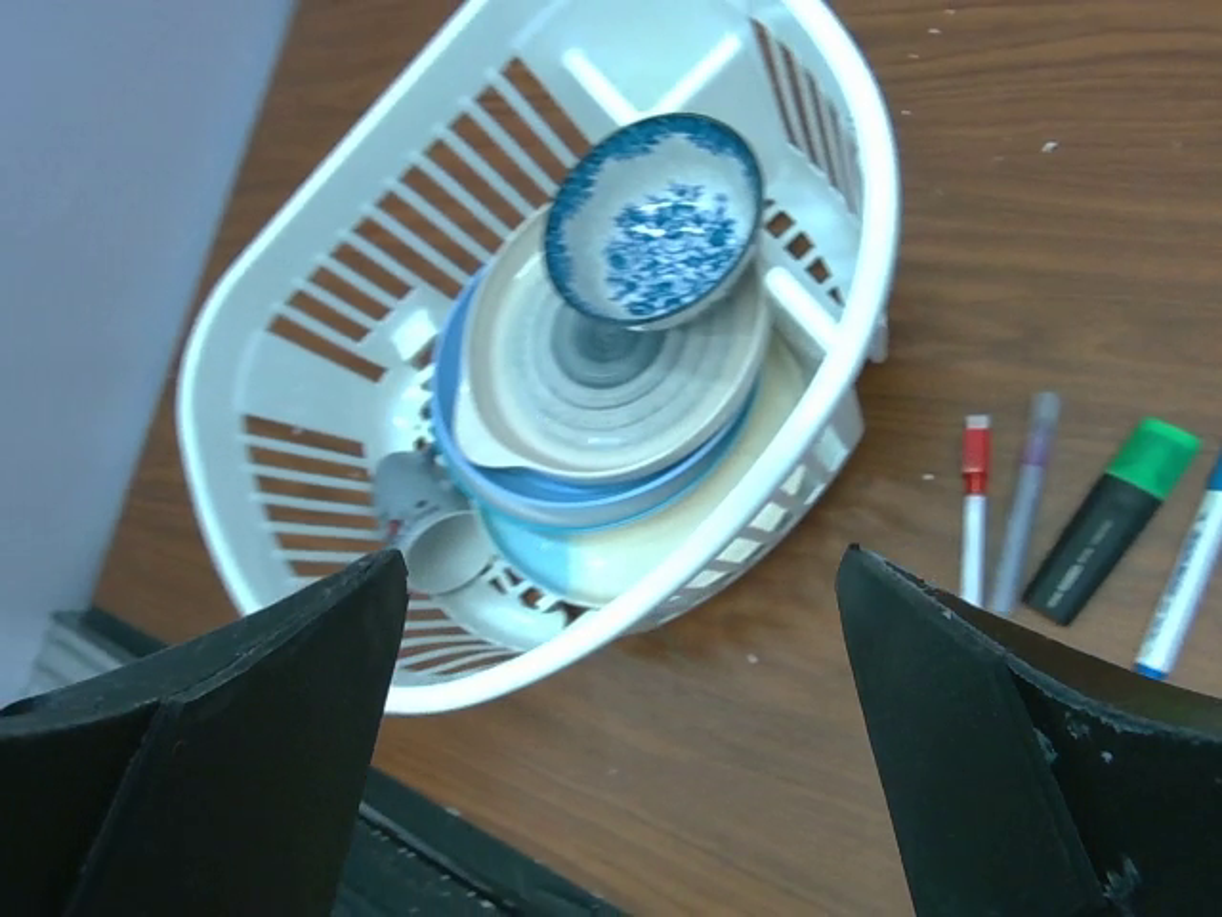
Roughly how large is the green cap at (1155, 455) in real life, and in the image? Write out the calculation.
Actual size ≈ 3.3 cm
Opposite edges: (1134, 487), (1175, 426)
Apparent size = sqrt((1175 - 1134)^2 + (487 - 426)^2) = 73 px
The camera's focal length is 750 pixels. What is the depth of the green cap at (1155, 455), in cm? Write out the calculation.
Distance from the camera = focal length * actual size / apparent size = 750 * 3.3 / 73 = 33.9 cm
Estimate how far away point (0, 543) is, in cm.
69.6
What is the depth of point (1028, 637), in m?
0.10
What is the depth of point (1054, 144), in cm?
40.7
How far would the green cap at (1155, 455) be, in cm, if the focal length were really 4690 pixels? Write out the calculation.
Distance from the camera = focal length * actual size / apparent size = 4690 * 3.3 / 73 = 212.0 cm
